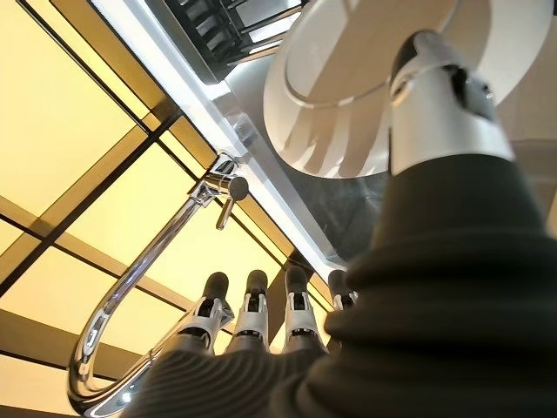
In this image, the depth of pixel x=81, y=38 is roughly 14 in.
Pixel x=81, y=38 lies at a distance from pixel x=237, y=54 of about 8 in.
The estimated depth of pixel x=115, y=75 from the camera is 15 in.
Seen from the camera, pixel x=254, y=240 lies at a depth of 26 in.
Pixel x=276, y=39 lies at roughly 13 in from the camera.
